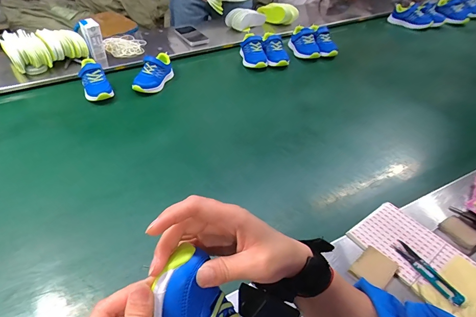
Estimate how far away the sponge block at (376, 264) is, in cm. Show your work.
Edge pixels: (358, 257), (391, 280)
Actual span parallel to the image plane ≈ 6.2 cm
Span in pixels = √((391 − 358)² + (280 − 257)²) = 40 px
Focal length ≈ 300 px
Depth = focal length × actual span ÷ span in pixels = 300 × 6.2 ÷ 40 = 46.5 cm
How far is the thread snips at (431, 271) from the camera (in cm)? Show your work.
Edge pixels: (396, 246), (461, 305)
Actual span parallel to the image plane ≈ 13.4 cm
Span in pixels = √((461 − 396)² + (305 − 246)²) = 88 px
Depth = focal length × actual span ÷ span in pixels = 300 × 13.4 ÷ 88 = 45.7 cm
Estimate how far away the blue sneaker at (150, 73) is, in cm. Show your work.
Edge pixels: (136, 76), (174, 75)
Actual span parallel to the image plane ≈ 11.4 cm
Span in pixels = √((174 − 136)² + (76 − 75)²) = 38 px
Depth = focal length × actual span ÷ span in pixels = 300 × 11.4 ÷ 38 = 90.0 cm
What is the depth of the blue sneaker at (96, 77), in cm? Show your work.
Edge pixels: (88, 58), (101, 101)
Actual span parallel to the image plane ≈ 12.9 cm
Span in pixels = √((101 − 88)² + (101 − 58)²) = 45 px
Depth = focal length × actual span ÷ span in pixels = 300 × 12.9 ÷ 45 = 86.0 cm
